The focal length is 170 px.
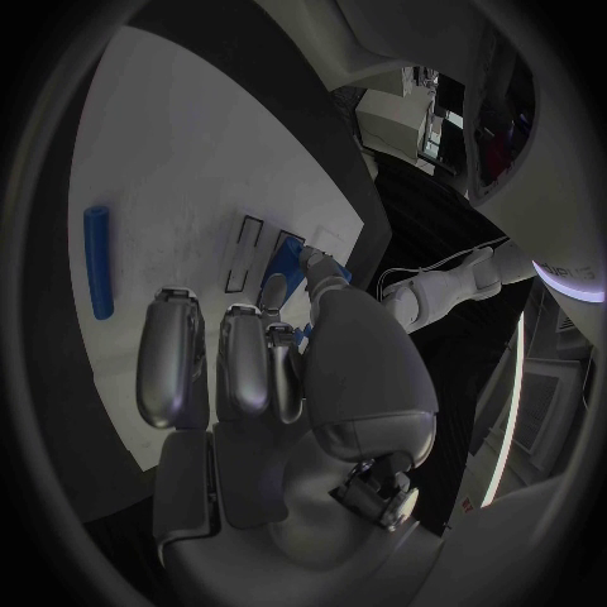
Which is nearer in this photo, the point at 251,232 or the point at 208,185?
the point at 208,185

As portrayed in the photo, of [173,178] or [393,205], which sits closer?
[173,178]

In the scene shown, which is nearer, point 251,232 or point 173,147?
point 173,147

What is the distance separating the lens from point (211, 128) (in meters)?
0.074

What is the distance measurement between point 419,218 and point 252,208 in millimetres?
1356

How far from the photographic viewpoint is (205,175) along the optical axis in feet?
0.285

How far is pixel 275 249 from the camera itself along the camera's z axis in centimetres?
16.7

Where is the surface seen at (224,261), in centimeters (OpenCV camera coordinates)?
(-6.0, -2.7, 13.0)

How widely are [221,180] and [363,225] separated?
0.965 ft

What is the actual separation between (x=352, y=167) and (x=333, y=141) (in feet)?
0.194

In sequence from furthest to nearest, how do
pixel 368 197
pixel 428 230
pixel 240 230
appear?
pixel 428 230 → pixel 368 197 → pixel 240 230

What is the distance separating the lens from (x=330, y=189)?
0.616 ft

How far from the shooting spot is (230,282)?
0.143 meters

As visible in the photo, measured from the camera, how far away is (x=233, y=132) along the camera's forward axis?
8.4cm

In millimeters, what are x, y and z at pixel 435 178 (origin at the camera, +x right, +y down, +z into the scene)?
(1061, -768, 939)

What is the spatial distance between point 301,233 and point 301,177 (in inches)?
2.04

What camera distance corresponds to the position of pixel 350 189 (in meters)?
0.220

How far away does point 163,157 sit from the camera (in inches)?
2.48

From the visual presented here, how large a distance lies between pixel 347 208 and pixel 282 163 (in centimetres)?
14.5

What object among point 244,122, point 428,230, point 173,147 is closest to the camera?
point 173,147

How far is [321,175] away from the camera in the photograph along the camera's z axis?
0.540 feet

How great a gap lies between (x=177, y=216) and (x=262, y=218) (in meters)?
0.070

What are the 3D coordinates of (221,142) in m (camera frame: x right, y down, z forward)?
(-0.048, -0.081, 0.083)
